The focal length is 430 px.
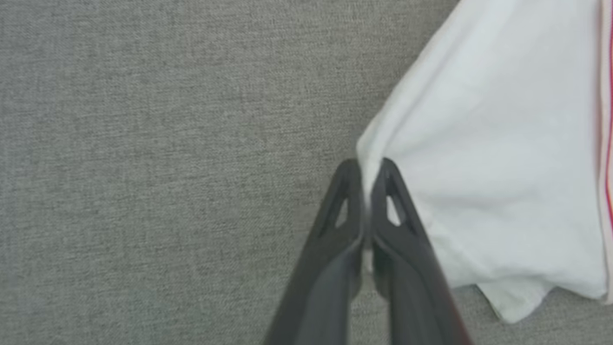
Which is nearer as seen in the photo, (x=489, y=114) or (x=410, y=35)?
(x=489, y=114)

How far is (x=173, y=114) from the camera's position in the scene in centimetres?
16.8

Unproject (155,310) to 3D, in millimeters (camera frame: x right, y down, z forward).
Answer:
(-54, 50, 162)

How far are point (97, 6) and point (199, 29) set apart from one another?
0.137 ft

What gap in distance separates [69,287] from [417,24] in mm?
169

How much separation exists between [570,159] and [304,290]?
0.12m

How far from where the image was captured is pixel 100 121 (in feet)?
0.55

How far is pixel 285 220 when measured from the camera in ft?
0.54

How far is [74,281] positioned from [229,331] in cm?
5.8

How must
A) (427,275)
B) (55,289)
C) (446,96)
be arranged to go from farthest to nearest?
1. (55,289)
2. (446,96)
3. (427,275)

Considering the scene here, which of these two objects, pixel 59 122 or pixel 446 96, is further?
pixel 59 122

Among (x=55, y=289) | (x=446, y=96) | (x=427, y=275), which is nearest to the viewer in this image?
(x=427, y=275)

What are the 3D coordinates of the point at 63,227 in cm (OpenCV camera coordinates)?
(-8.8, 2.0, 16.3)

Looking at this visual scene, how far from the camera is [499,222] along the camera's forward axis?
13.8 centimetres

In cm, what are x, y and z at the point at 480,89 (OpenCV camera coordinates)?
(5.5, -2.6, 12.8)

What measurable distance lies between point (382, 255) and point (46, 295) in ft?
0.45

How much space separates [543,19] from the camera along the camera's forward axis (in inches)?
5.10

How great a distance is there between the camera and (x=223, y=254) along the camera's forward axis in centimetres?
16.4

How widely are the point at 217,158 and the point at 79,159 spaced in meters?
0.05

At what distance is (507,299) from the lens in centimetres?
16.1

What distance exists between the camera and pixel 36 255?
16.2cm

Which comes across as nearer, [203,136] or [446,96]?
[446,96]

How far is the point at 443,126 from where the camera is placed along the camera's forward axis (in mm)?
128
